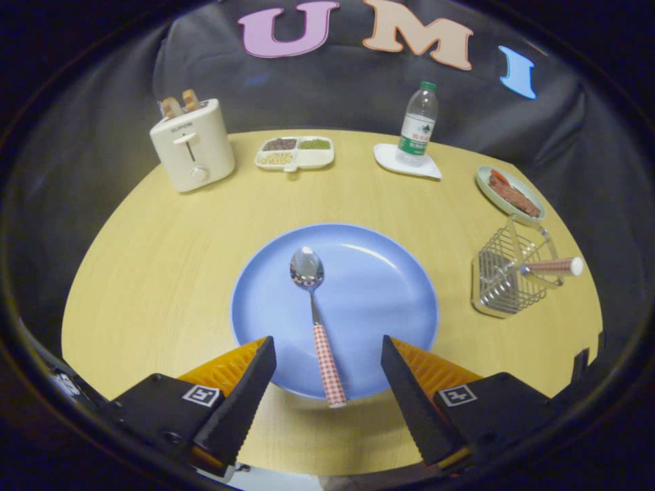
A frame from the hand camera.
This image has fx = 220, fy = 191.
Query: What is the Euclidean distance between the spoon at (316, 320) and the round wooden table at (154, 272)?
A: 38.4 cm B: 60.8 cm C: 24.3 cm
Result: C
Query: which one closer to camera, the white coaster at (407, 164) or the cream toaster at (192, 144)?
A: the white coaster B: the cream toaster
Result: B
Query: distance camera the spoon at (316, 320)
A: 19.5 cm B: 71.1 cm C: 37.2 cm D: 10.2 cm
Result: A
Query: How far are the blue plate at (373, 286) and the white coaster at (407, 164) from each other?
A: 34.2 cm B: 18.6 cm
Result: A
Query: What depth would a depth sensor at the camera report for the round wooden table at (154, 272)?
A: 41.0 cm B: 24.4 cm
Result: B
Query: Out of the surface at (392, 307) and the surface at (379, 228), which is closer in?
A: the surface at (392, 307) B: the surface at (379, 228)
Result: A
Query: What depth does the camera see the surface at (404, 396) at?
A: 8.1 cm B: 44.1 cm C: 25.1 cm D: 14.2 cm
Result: A
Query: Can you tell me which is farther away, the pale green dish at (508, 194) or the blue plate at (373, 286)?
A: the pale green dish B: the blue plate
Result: A
